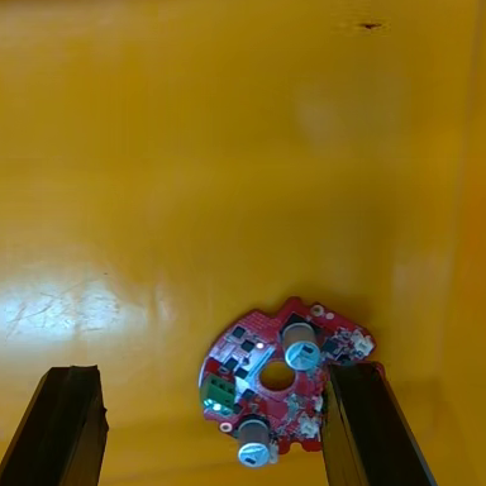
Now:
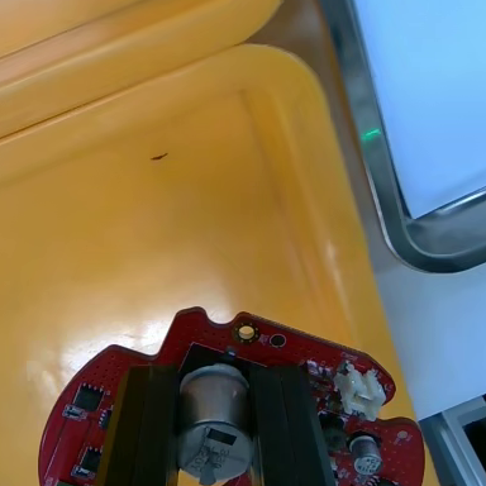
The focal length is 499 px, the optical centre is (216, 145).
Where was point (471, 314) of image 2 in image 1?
out of view
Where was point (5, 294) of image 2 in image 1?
[132, 137]
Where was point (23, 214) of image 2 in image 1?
[195, 43]
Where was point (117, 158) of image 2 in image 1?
[326, 10]
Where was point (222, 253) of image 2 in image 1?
[385, 164]
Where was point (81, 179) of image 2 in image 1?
[277, 21]
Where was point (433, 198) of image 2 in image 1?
out of view
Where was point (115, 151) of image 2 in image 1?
[328, 0]
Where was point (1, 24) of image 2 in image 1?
out of view
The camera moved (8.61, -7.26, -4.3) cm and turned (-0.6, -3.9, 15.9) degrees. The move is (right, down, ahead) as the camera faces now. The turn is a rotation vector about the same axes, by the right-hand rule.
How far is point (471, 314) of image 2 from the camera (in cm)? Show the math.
Same point in image 1: out of view, so can't triangulate
Depth by eye ~ 29.9 cm
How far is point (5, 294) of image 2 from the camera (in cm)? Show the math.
Same point in image 1: (132, 137)
Lens distortion: small
With the camera's turn undone = (132, 137) rotated by (0.6, 3.9, -15.9) degrees = (166, 150)
Shift in x = 166 - 5 = 161 px
Pixels from centre = 166 - 216 = -50 px
Depth = (focal length * move right - pixels from centre * move ahead) / shift = (499 * 8.61 - (-50) * (-4.3)) / 161 = (4296.39 - 215) / 161 = 4081.39 / 161 = 25.4 cm
